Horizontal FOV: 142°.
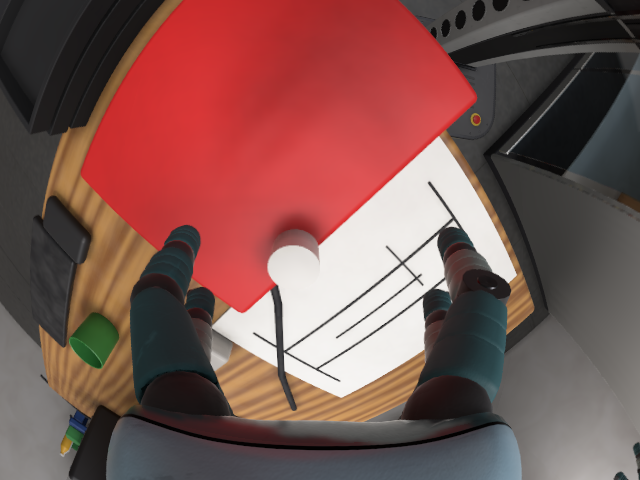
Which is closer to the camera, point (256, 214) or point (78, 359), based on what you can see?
point (256, 214)

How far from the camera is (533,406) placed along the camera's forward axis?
1252 mm

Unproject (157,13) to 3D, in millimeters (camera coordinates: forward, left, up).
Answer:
(197, 213, 296)

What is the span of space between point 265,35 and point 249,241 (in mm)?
183

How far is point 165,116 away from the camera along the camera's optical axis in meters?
0.181

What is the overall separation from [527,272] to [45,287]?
233.1cm

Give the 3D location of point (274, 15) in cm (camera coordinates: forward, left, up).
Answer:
(15.0, 3.6, 17.9)

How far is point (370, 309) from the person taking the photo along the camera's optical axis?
39.9cm

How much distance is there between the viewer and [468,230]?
343mm

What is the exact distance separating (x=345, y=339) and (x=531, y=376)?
2.225 meters

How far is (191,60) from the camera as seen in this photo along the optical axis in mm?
161

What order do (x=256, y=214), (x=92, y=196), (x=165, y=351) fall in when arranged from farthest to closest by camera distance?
1. (x=92, y=196)
2. (x=256, y=214)
3. (x=165, y=351)

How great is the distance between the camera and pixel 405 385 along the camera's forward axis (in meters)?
0.528

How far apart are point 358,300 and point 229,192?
0.260 meters

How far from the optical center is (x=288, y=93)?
7.14 inches

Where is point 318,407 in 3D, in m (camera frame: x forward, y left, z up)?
(0.554, 0.004, -0.418)

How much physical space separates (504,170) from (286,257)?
1.189m

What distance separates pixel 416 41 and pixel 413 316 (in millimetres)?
397

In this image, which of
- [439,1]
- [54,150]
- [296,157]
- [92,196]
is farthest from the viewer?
[54,150]

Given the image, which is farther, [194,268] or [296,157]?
[194,268]

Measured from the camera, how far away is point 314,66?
0.565 feet

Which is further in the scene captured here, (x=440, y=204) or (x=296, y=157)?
(x=440, y=204)

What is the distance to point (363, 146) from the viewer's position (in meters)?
0.203
